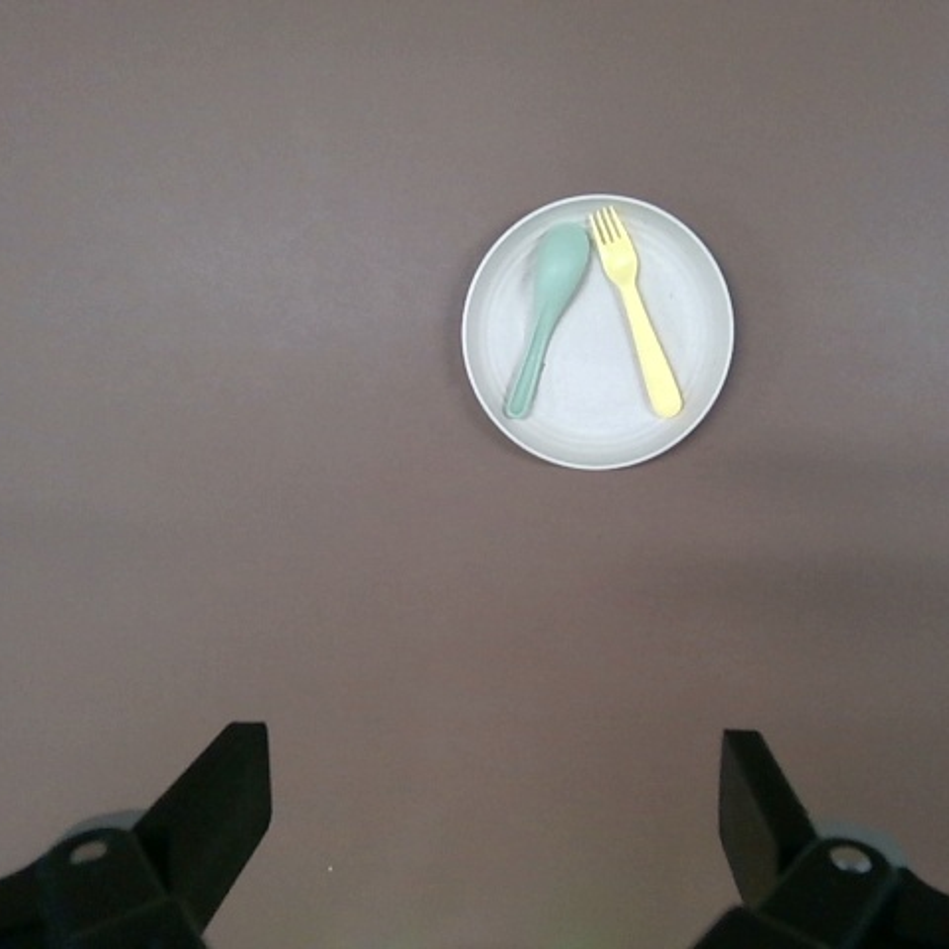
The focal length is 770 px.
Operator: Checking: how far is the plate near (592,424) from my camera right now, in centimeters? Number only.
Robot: 59.6
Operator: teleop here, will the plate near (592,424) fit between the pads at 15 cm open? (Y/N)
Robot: N.
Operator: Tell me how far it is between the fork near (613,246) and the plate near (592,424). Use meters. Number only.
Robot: 0.134
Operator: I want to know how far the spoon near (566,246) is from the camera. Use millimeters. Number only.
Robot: 563
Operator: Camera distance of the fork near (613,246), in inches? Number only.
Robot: 22.3
